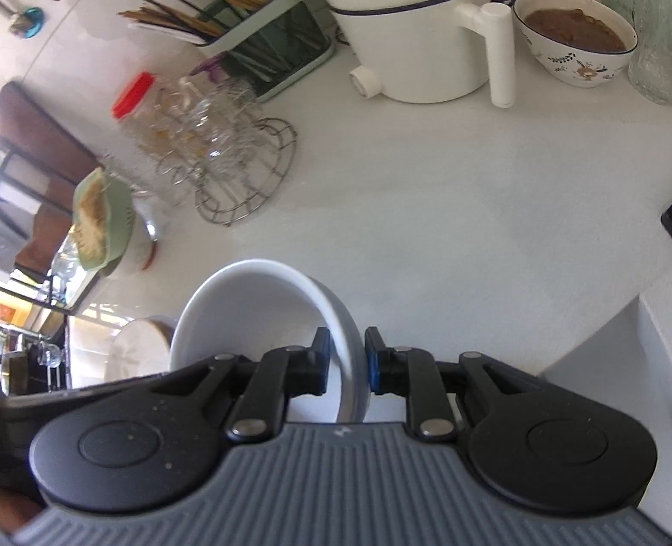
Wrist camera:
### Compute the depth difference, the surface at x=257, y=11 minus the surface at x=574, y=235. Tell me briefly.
by 9.1 centimeters

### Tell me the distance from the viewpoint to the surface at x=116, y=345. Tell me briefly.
34.4 centimeters from the camera.

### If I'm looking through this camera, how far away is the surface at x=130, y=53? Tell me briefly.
That's 33.9 centimeters.

